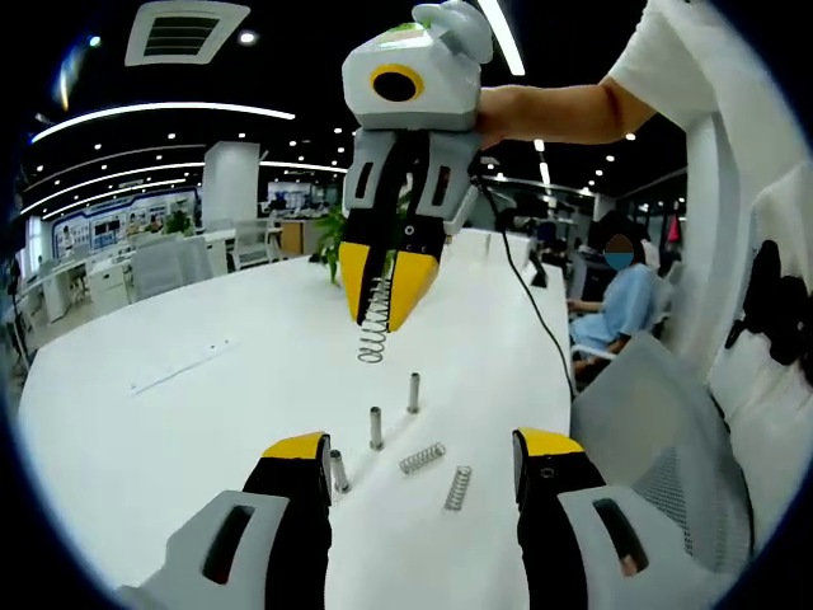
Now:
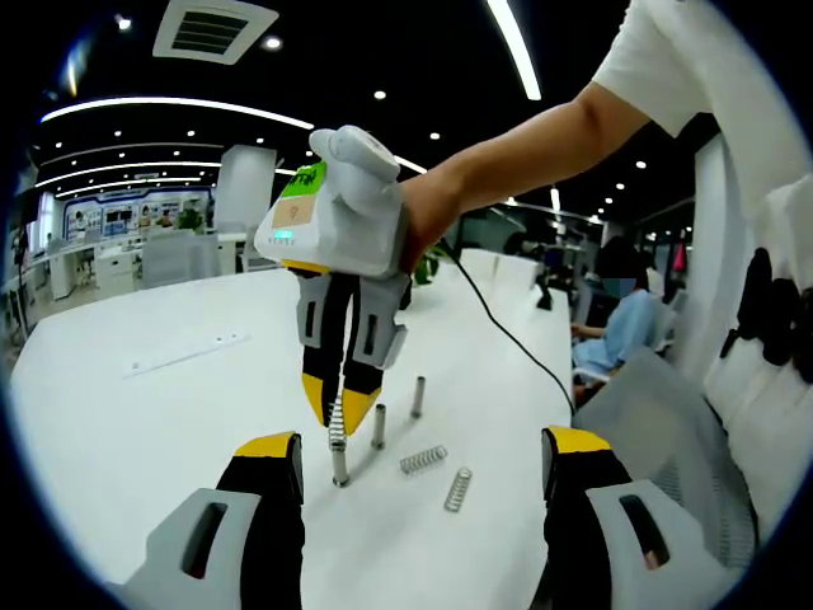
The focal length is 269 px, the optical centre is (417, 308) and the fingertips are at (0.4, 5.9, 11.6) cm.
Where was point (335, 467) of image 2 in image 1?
[336, 474]
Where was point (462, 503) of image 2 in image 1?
[463, 501]
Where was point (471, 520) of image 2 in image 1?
[471, 518]
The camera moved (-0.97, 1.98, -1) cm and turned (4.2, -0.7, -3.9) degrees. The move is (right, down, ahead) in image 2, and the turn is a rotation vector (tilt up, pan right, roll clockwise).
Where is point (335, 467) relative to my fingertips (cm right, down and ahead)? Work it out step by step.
Same point in image 1: (336, 474)
Lens distortion: too large to triangulate
Depth by eye ~ 20.7 cm
Right of the camera ~ -7.4 cm
Down from the camera ~ 14.5 cm
From the fingertips = (right, down, depth) - fingertips = (-7.4, 14.5, 20.7) - (0.4, 5.9, 11.6) = (-7.8, 8.6, 9.1) cm
Is that point where the fingertips would close? no
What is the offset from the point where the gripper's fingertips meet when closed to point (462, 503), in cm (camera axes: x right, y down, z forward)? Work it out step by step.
Same point in image 1: (463, 501)
Lens distortion: too large to triangulate
Depth by eye ~ 21.4 cm
Right of the camera ~ 4.5 cm
Down from the camera ~ 19.4 cm
From the fingertips = (right, down, depth) - fingertips = (4.5, 19.4, 21.4) - (0.4, 5.9, 11.6) = (4.1, 13.5, 9.8) cm
Is that point where the fingertips would close? no
